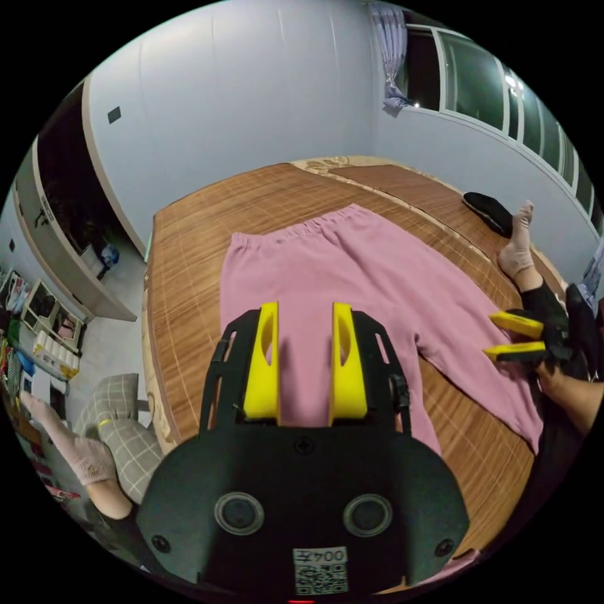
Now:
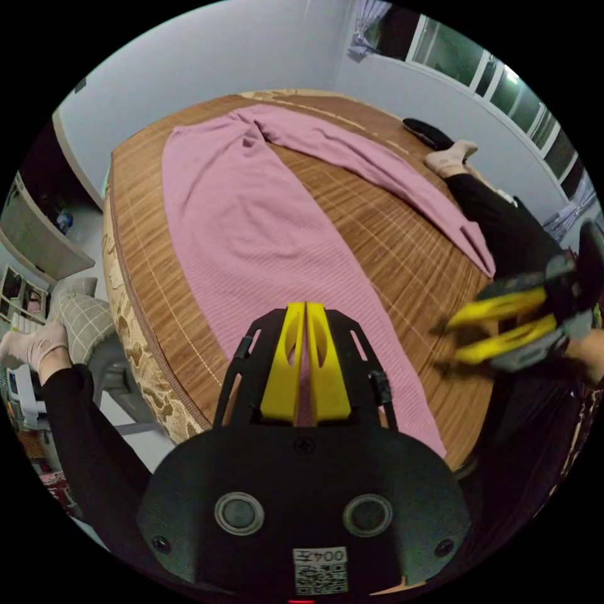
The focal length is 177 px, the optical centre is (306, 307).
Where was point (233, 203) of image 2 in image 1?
hidden
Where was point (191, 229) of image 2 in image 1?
hidden
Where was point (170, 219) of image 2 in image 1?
hidden
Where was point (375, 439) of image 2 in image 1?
on the gripper
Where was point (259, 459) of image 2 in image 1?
on the gripper
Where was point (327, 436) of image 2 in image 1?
on the gripper
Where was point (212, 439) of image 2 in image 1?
on the gripper
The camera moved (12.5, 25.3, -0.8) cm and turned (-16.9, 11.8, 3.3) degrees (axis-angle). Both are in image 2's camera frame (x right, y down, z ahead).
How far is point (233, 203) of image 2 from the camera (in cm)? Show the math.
Match in image 1: hidden, so can't triangulate
Depth ≈ 23.7 cm
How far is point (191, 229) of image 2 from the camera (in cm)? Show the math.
Match in image 1: hidden, so can't triangulate
Depth ≈ 21.5 cm
